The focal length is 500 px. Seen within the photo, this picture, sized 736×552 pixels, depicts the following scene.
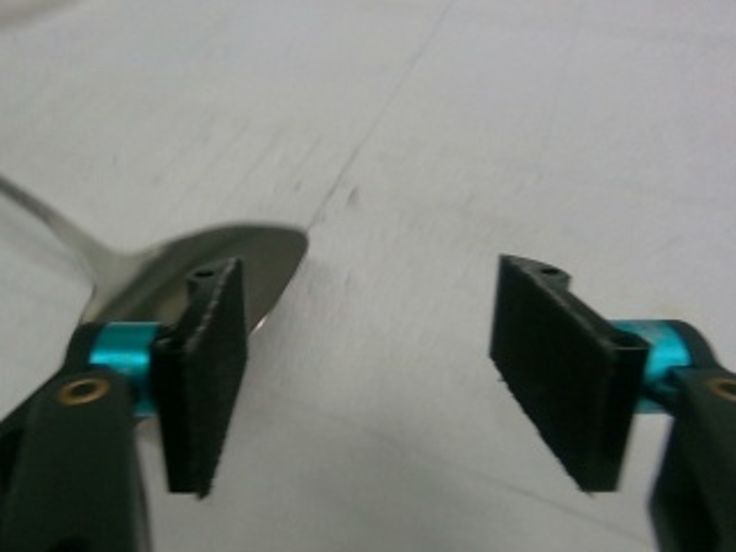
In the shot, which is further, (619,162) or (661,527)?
(619,162)

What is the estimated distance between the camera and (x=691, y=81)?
24.3 cm

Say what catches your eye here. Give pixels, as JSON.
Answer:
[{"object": "spoon bowl", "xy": [201, 261]}]

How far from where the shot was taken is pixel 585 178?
0.20 metres

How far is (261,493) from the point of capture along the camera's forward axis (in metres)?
0.13

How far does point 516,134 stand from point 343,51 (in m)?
0.11

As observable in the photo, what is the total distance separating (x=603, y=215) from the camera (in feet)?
0.63

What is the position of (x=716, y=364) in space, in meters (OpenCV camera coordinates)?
(0.049, 0.013, 0.076)

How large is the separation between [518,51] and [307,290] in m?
0.18

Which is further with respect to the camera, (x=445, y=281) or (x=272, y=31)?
(x=272, y=31)

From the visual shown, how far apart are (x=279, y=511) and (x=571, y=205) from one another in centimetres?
14.9

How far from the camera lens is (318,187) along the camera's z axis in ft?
0.68

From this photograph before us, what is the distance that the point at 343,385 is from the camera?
0.15m

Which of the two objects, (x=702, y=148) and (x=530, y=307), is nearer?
(x=530, y=307)

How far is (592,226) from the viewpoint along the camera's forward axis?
18.9 cm

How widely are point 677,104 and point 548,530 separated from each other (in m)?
0.20

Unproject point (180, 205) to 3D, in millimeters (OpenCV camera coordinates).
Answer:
(-79, -30, 204)

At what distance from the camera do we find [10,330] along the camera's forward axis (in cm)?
16.7
